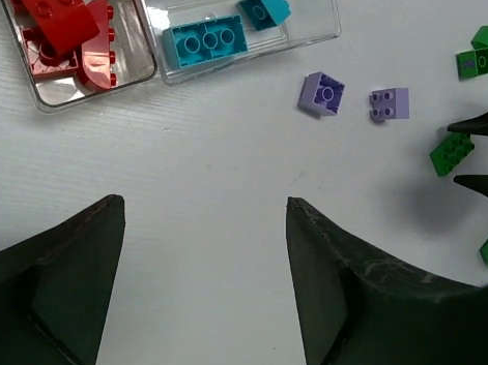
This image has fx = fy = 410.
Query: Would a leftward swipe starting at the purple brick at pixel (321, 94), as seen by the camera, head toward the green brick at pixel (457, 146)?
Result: No
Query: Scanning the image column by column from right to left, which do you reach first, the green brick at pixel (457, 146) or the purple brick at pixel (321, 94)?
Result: The green brick
